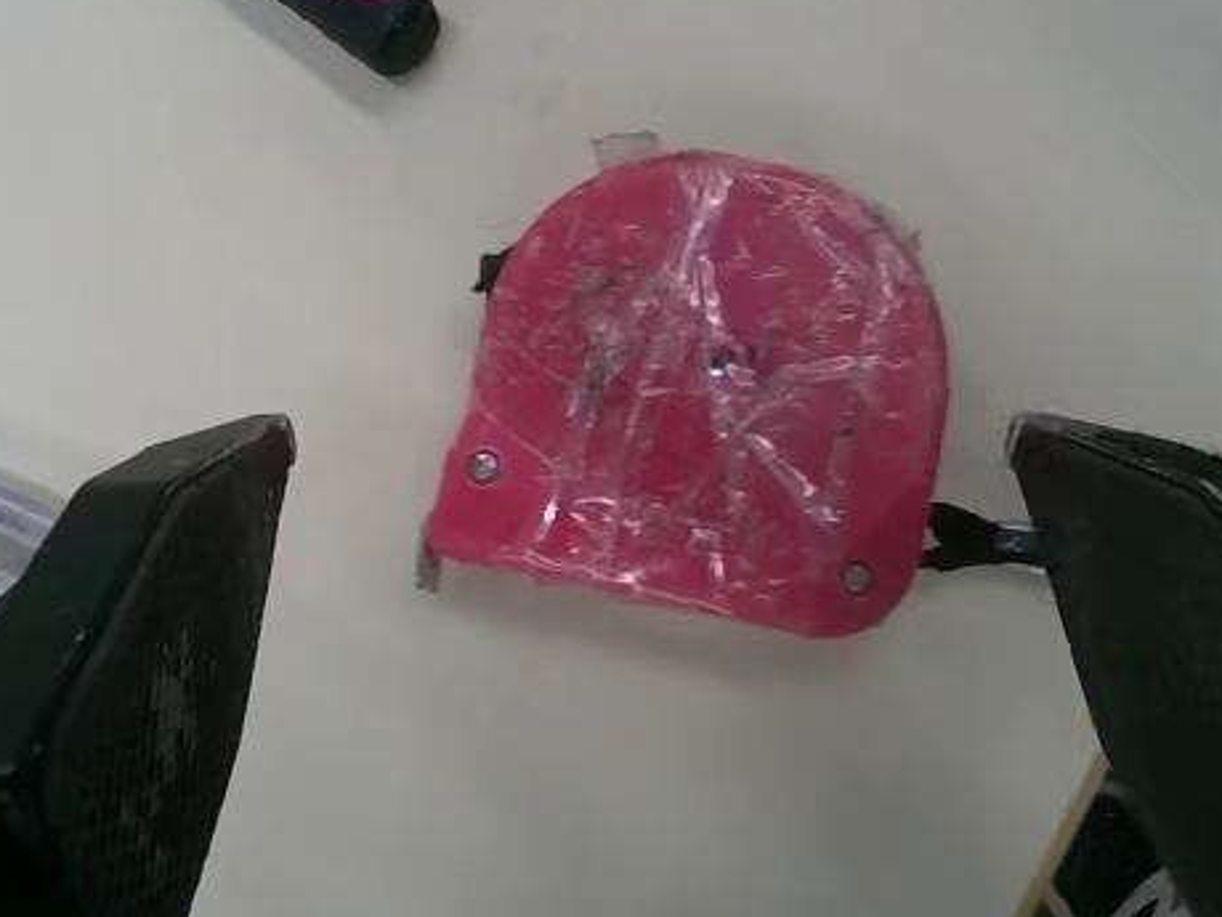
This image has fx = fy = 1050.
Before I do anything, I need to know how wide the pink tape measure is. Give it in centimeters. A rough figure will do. 6 centimetres.
